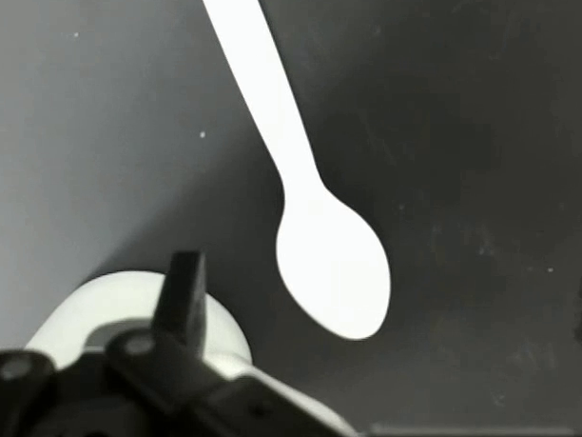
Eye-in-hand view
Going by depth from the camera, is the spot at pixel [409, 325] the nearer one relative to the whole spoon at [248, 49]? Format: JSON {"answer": false}
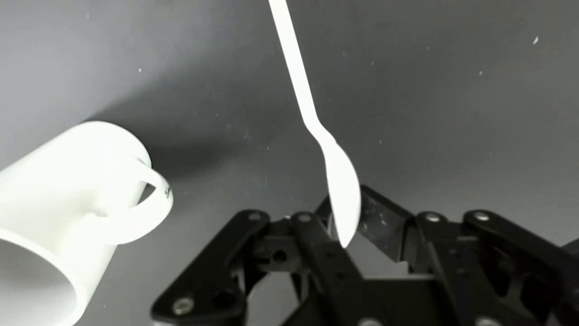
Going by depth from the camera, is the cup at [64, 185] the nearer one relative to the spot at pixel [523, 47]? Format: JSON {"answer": true}
